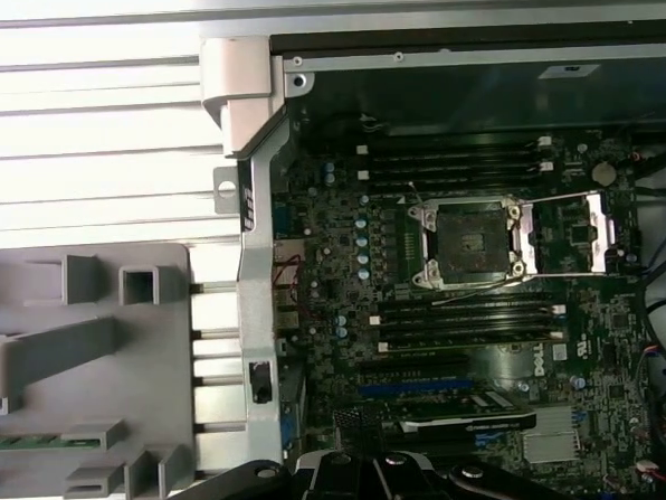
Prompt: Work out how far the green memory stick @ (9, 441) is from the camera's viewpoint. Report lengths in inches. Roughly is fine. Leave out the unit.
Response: 14

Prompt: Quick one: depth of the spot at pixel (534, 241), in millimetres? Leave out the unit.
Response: 361

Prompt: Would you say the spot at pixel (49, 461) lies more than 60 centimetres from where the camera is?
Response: No.

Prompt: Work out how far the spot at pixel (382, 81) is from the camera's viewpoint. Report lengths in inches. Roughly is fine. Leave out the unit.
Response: 9

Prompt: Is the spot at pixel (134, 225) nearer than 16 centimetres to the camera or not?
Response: No.

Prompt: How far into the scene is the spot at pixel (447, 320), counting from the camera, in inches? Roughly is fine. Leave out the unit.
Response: 14

